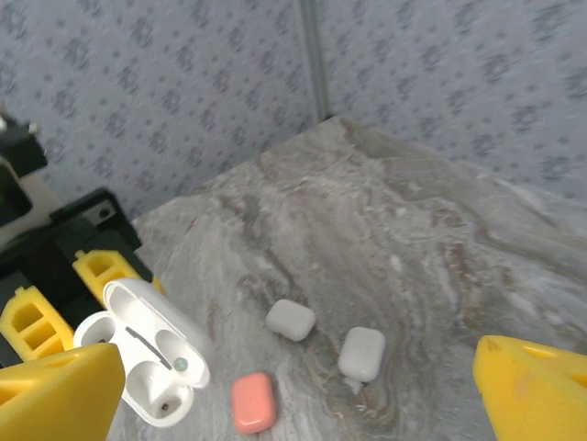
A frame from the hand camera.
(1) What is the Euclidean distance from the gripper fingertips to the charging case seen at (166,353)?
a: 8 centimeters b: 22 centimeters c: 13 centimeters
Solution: a
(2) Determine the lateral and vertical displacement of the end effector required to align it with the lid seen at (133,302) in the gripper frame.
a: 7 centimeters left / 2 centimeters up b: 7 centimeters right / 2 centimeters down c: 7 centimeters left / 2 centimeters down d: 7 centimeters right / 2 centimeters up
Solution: c
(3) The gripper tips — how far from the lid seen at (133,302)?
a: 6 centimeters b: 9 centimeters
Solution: b
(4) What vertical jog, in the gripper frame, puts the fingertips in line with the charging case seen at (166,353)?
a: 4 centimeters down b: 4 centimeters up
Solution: a
